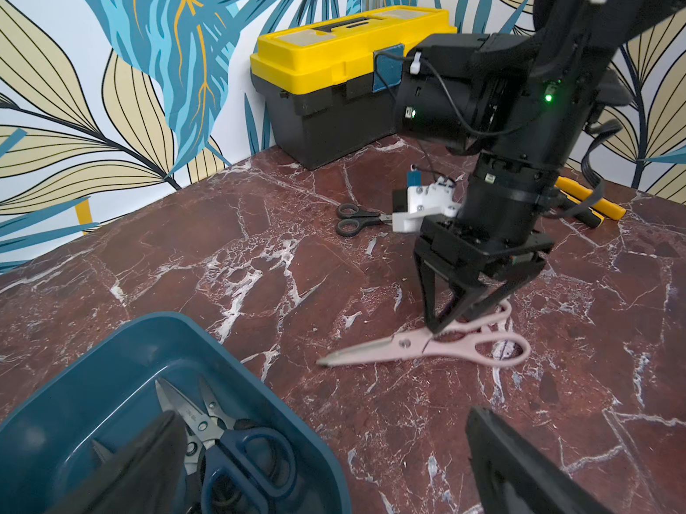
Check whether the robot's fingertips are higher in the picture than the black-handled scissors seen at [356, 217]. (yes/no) no
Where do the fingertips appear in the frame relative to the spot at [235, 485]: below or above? above
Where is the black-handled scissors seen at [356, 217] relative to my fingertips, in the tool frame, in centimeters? right 4.7, then down 6.5, then forward 34.8
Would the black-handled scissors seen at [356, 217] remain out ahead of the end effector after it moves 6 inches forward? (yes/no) yes
